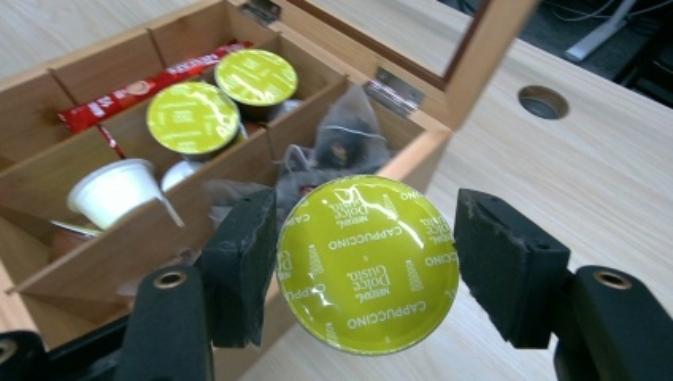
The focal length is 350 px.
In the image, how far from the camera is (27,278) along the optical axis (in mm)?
163

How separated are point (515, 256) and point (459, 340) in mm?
169

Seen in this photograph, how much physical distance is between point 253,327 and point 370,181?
0.149ft

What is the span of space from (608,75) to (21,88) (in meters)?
1.792

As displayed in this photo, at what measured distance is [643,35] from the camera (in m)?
1.556

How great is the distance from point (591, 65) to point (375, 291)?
1.781m

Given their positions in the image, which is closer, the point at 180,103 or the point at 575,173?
the point at 180,103

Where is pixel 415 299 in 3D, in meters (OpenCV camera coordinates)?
(0.018, 0.024, 0.077)

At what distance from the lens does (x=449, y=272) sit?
0.081 m

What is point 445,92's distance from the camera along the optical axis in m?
0.207

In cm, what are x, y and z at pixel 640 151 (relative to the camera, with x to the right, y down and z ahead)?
(27.5, -3.5, 30.9)

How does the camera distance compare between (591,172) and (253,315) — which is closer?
(253,315)

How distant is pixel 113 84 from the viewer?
25.9 centimetres

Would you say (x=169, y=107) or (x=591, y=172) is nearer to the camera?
(x=169, y=107)

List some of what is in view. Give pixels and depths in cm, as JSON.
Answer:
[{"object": "yellow-green cappuccino capsule", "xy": [369, 262], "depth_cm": 8.0}, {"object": "white capsule", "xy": [116, 191], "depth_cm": 20.2}]

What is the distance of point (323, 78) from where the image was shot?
24.9 cm

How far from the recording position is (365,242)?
0.083 meters

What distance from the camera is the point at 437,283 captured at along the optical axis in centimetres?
7.9
